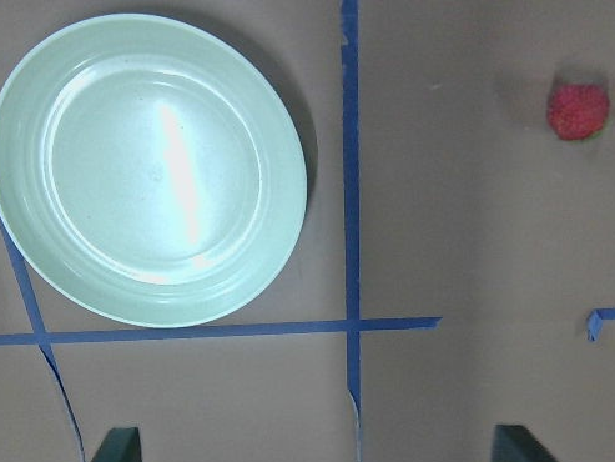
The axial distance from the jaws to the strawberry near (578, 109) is 19 cm.
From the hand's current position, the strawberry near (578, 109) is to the right.
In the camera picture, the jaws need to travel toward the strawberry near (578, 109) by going up.
